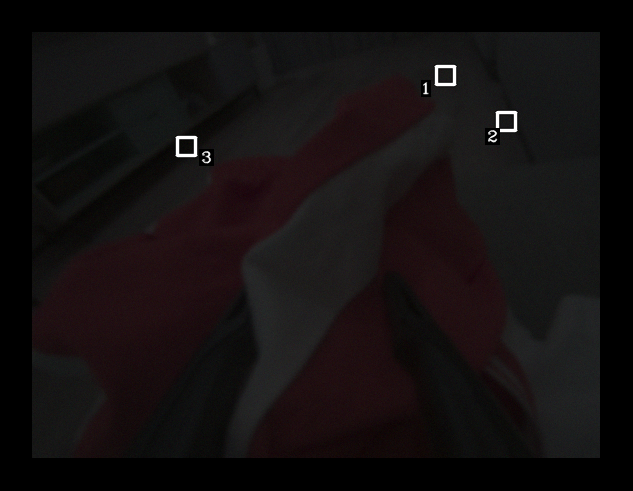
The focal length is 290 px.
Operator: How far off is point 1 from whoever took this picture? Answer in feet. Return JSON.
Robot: {"answer_ft": 5.4}
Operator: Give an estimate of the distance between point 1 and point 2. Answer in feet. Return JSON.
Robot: {"answer_ft": 2.6}
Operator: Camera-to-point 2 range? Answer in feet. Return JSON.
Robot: {"answer_ft": 3.5}
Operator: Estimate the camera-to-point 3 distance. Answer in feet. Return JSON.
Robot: {"answer_ft": 7.2}
